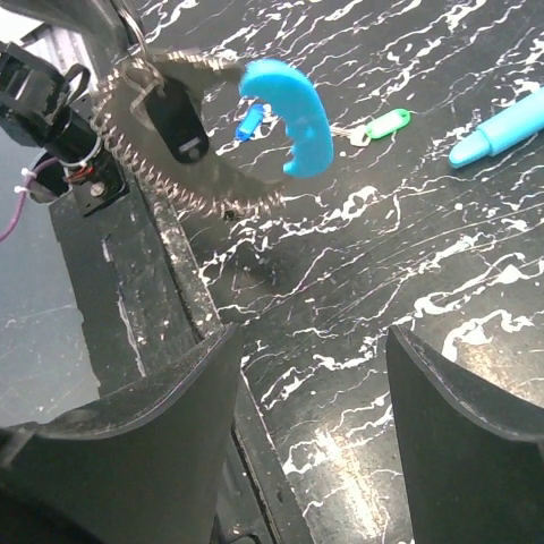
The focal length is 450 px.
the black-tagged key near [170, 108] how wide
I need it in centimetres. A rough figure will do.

2cm.

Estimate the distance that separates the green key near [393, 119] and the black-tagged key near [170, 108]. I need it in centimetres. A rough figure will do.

31cm.

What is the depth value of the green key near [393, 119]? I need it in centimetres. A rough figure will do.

47cm.

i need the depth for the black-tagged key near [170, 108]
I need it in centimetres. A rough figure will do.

21cm.

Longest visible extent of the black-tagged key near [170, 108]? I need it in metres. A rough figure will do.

0.04m.

